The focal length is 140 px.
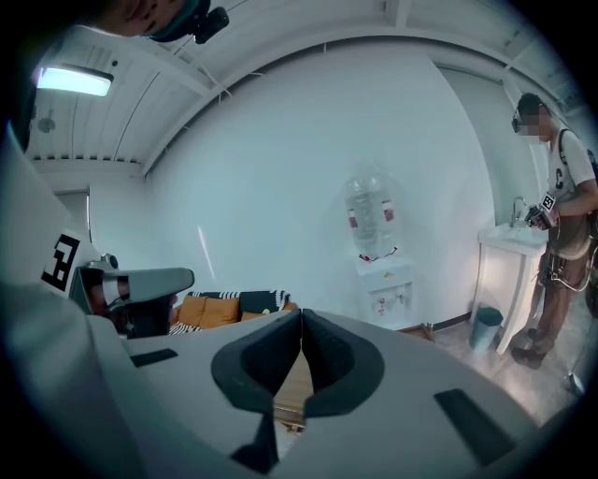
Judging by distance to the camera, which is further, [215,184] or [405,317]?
[215,184]

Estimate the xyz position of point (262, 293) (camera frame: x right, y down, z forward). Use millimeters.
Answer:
(-349, 462, 1197)

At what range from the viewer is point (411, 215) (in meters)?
0.79

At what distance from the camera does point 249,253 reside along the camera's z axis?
121.5 centimetres

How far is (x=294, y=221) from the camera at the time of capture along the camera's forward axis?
1.04 m

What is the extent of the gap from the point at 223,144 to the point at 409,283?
1.83 metres

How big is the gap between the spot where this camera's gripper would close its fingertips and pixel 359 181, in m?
0.75

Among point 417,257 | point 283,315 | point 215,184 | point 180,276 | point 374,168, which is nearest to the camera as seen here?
point 283,315

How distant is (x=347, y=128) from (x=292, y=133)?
0.40 meters

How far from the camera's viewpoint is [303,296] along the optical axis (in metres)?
1.13

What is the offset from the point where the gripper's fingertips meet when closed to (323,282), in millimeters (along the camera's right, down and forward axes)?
(182, 259, 949)

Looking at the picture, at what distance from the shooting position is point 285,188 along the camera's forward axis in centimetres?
101.7

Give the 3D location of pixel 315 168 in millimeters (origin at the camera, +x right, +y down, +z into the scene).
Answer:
(101, -514, 927)

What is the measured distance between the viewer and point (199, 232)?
137.4 centimetres

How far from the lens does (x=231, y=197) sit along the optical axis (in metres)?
1.18

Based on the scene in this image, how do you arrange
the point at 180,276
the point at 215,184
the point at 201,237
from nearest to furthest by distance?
the point at 180,276 < the point at 215,184 < the point at 201,237

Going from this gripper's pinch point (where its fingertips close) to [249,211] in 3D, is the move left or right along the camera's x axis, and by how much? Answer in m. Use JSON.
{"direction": "left", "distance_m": 0.427}

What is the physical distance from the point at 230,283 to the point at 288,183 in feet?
3.75

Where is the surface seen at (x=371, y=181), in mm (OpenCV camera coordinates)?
(355, -302, 638)

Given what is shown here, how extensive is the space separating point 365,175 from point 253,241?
0.97 metres

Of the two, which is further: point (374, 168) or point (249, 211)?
point (249, 211)

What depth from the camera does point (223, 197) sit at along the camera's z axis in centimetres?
120.3

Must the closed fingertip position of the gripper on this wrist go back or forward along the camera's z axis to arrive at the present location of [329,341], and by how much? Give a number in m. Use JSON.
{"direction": "back", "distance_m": 0.035}

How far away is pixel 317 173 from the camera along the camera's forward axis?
929mm

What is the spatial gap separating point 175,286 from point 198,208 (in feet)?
5.26

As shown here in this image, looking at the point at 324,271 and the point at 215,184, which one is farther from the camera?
the point at 215,184

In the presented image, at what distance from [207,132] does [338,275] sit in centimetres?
196.8
